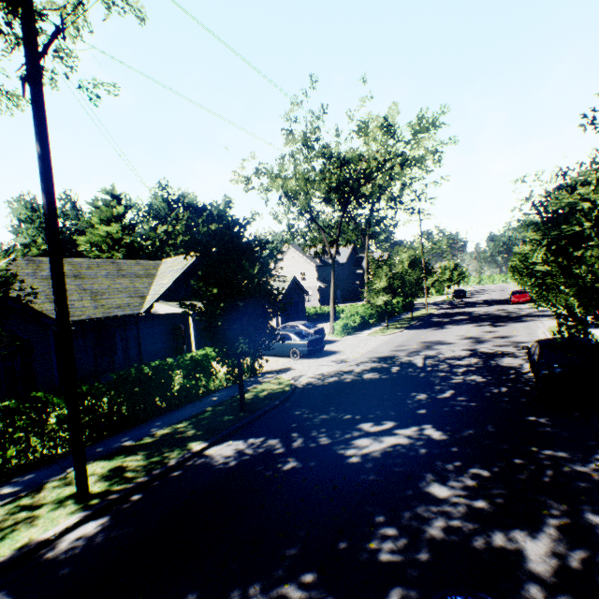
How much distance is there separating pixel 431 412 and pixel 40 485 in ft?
33.2

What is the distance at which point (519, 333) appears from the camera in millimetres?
18984

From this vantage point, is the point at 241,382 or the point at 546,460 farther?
the point at 241,382

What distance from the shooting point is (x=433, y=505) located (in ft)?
17.2

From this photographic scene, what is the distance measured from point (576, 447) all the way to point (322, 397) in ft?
22.4

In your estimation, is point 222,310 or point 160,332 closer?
point 222,310

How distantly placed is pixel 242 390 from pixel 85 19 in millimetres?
17508

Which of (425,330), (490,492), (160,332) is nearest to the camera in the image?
(490,492)

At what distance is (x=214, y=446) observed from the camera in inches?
319

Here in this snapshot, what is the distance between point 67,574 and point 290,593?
11.5 ft

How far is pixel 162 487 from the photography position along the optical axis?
21.5 feet

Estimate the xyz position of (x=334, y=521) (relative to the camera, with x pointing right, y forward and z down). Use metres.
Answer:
(0.60, 5.10, 3.79)

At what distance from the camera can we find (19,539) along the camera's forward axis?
523cm

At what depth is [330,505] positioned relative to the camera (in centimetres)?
548

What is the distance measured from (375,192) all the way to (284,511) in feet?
83.0

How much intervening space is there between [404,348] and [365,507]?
1325 centimetres

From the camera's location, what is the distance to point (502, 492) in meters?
5.40

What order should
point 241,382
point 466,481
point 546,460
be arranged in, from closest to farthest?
point 466,481 → point 546,460 → point 241,382

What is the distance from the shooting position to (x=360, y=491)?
19.0 ft

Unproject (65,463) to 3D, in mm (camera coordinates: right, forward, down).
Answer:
(-6009, 7707, 4227)

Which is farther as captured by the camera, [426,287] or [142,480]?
[426,287]

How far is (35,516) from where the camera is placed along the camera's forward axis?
5801 mm

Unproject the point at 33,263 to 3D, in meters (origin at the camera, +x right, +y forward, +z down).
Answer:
(-17.03, 19.16, -2.30)
